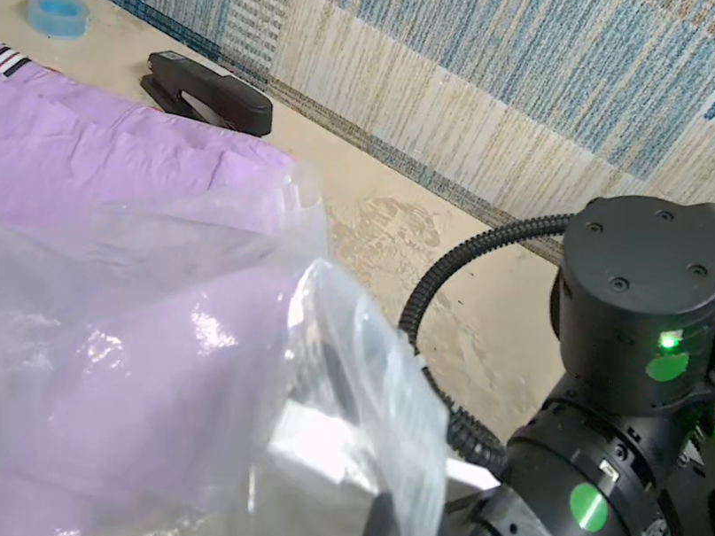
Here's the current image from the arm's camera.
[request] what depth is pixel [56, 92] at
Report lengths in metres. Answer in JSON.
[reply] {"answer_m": 0.442}
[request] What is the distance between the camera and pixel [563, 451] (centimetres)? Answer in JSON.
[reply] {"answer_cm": 24.1}
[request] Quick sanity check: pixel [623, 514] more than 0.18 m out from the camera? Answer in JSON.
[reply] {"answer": true}
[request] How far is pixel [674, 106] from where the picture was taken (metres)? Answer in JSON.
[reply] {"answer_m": 0.528}
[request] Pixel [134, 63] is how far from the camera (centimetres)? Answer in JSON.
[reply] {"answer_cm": 60.5}
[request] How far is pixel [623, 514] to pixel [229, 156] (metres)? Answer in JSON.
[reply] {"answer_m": 0.321}
